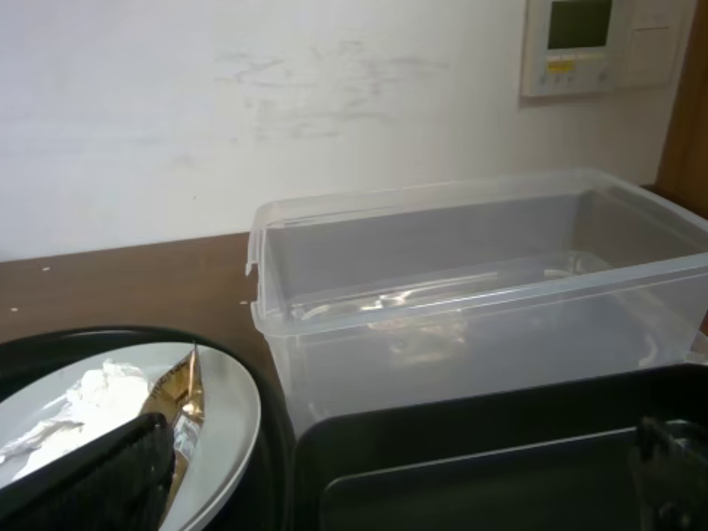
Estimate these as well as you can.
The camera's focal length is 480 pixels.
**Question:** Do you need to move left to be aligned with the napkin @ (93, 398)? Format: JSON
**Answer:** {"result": true}

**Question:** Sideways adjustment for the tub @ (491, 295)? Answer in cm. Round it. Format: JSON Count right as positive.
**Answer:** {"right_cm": 5}

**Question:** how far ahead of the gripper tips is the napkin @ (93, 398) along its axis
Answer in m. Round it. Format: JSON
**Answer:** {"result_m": 0.20}

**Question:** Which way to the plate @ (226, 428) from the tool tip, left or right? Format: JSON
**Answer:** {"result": "left"}

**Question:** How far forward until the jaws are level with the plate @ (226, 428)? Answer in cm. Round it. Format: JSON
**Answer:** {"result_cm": 16}

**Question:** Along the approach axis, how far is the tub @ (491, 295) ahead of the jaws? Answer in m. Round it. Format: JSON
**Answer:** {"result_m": 0.17}

